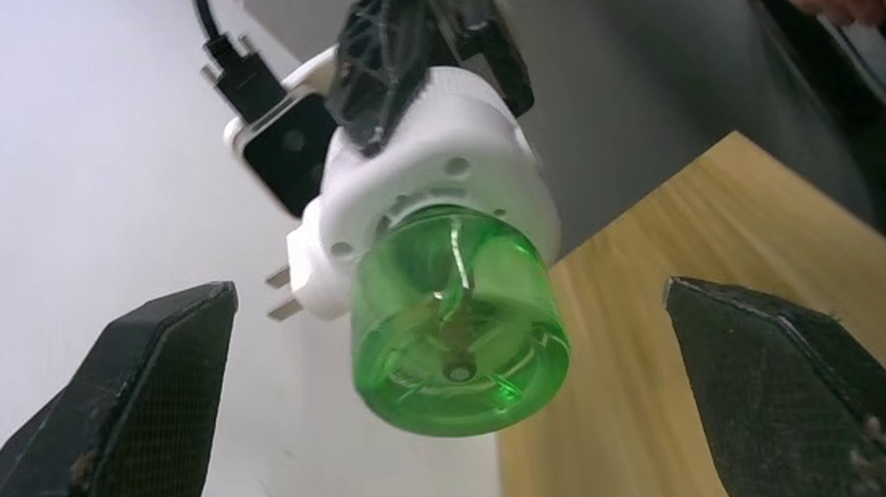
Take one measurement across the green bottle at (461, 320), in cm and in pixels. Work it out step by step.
Actual span ≈ 4.5 cm
Edge pixels: (461, 208), (461, 435)
Apparent span = 435 - 208 = 227 px
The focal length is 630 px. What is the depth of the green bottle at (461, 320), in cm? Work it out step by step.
Depth = focal length * actual span / apparent span = 630 * 4.5 / 227 = 12.5 cm
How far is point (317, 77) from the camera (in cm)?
22.2
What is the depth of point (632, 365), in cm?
46.1
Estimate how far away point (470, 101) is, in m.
0.139
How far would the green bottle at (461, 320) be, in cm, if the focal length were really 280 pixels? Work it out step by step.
Depth = focal length * actual span / apparent span = 280 * 4.5 / 227 = 5.6 cm
